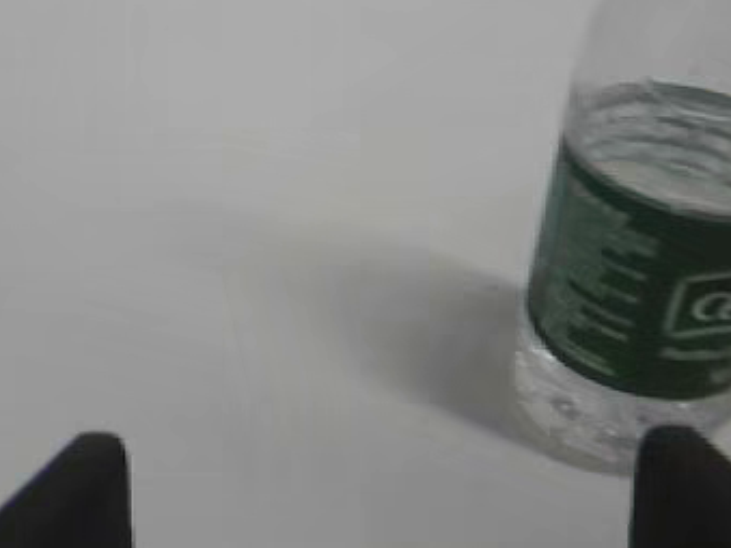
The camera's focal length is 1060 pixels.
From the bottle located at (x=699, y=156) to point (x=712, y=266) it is 2.6 centimeters.
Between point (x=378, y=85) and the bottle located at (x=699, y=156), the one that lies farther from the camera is point (x=378, y=85).
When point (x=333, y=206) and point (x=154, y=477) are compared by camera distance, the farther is point (x=333, y=206).
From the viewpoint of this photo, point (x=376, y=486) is 25.5 centimeters away.
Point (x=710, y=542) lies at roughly 9.8 centimeters from the camera.
